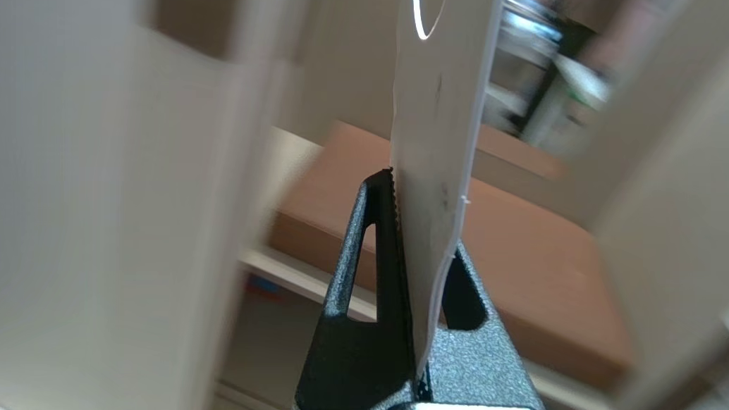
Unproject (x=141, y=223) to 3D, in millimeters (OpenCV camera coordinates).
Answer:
(-223, 19, 445)

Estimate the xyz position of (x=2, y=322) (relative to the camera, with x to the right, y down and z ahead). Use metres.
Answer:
(-0.535, 0.175, 0.647)

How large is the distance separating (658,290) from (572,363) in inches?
8.75

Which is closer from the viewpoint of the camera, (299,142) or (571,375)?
(571,375)

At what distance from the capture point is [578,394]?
2.603 feet

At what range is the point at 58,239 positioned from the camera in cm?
50.8

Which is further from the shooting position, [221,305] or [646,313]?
[646,313]

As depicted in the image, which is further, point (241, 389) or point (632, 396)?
point (241, 389)

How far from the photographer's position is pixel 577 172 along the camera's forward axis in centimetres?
106.5

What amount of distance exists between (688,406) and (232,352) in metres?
0.861

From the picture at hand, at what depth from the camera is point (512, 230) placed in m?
0.994

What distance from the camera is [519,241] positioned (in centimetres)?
96.6

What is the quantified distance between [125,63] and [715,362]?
32.47 inches

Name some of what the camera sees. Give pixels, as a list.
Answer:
- sign [437, 132]

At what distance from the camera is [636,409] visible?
2.473 ft

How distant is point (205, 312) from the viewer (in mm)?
487

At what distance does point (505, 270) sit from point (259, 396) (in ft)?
1.926

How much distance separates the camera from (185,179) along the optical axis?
40.2 cm
